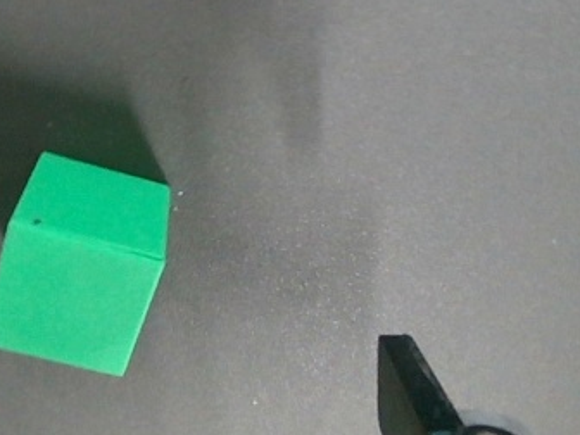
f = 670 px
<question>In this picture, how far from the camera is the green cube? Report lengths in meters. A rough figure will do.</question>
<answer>0.14</answer>
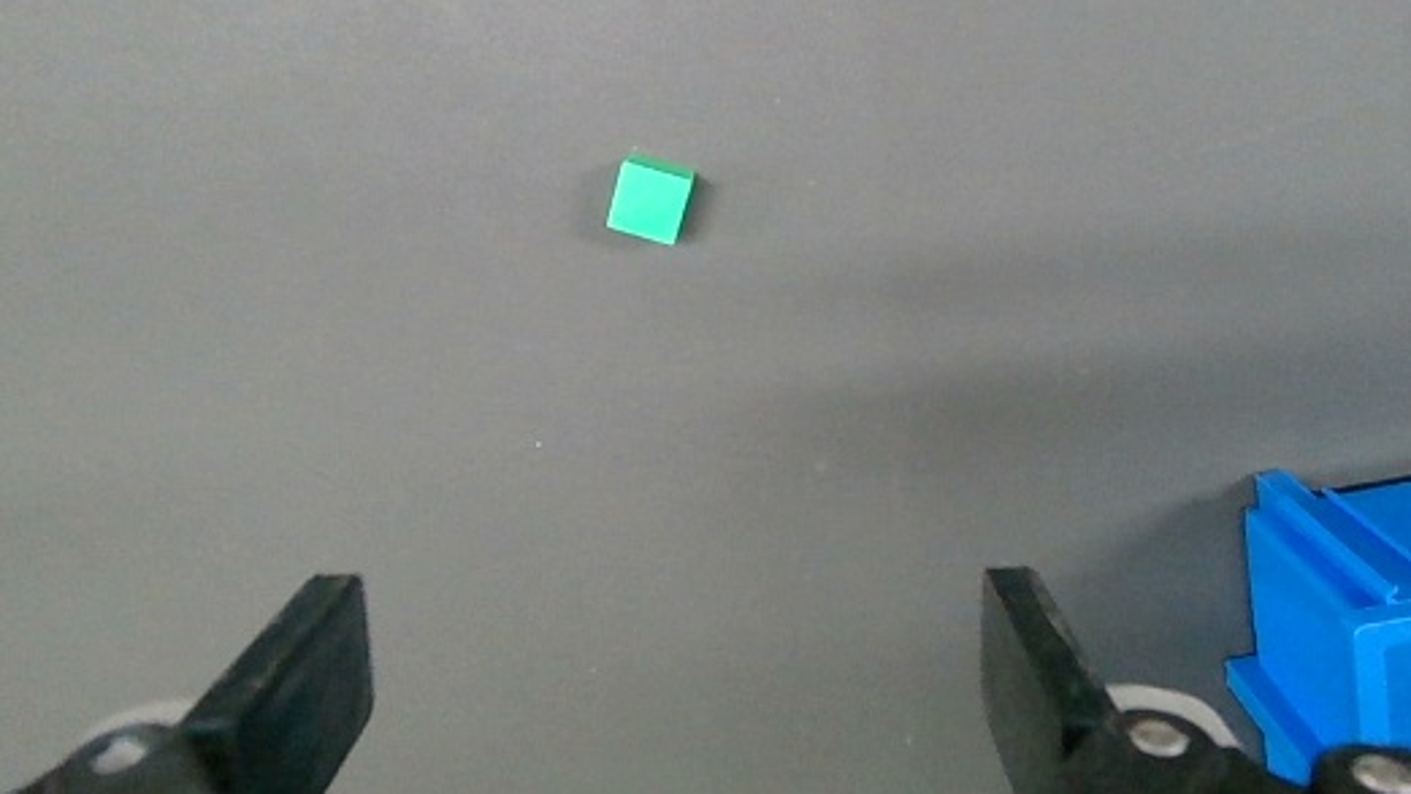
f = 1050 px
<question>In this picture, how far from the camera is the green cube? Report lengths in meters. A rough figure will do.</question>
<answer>0.56</answer>
